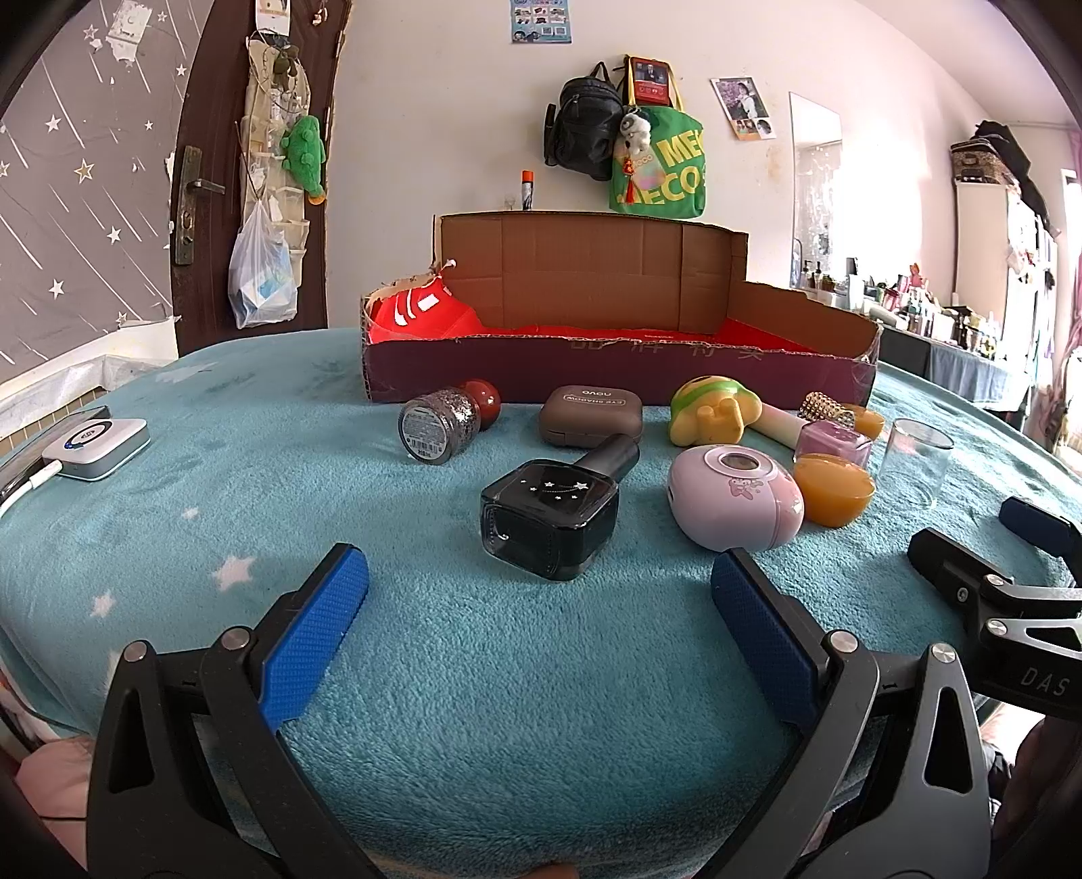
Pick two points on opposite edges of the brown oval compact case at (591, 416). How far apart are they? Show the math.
Real size ~ 4.7 cm
Endpoints: (539, 416), (642, 416)
Size in pixels = 642 - 539 = 103 px
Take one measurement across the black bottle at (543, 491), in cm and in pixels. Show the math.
Real size ~ 3.6 cm
Endpoints: (502, 477), (616, 517)
Size in pixels = sqrt((616 - 502)**2 + (517 - 477)**2) = 121 px
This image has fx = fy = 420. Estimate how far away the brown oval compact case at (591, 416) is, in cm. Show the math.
Depth = focal length * real size / size in pixels = 420 * 4.7 / 103 = 19.2 cm
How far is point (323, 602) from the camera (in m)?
0.080
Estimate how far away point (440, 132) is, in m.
1.099
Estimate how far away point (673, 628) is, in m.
0.092
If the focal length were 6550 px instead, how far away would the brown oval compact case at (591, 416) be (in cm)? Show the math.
Depth = focal length * real size / size in pixels = 6550 * 4.7 / 103 = 298.9 cm
